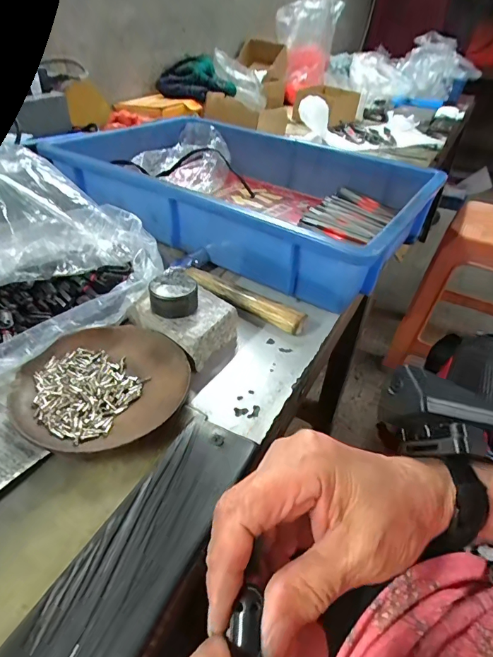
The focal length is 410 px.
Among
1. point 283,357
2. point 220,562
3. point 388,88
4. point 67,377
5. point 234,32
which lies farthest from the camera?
point 388,88

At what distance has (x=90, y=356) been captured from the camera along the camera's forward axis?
304 mm

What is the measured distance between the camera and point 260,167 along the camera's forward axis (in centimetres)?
63.5

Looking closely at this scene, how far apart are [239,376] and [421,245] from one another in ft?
6.24

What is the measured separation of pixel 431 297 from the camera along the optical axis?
1176 mm

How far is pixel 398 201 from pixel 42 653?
0.57m

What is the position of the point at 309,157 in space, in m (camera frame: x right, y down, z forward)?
(0.089, -0.244, 0.577)

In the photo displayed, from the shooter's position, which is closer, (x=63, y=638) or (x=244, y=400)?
(x=63, y=638)

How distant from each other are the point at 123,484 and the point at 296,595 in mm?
124

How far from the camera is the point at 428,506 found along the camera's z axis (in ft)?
0.61

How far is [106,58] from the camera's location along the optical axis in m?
0.83

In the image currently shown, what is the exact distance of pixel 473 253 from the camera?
1.01 m

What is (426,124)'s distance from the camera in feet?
3.65

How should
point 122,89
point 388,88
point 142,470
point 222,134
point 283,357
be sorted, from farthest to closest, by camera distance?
point 388,88
point 122,89
point 222,134
point 283,357
point 142,470

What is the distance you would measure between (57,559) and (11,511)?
3.9cm

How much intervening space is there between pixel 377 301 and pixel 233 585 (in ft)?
4.92

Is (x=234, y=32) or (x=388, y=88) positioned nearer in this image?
(x=234, y=32)

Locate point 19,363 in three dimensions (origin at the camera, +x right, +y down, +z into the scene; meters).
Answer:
(-0.156, 0.024, 0.278)

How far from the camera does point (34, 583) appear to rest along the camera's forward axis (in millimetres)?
196

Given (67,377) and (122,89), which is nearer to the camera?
(67,377)

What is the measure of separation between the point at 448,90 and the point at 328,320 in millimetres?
1511

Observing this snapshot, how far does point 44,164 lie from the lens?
0.43 meters

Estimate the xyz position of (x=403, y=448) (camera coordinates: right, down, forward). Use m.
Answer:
(0.087, 0.066, 0.224)
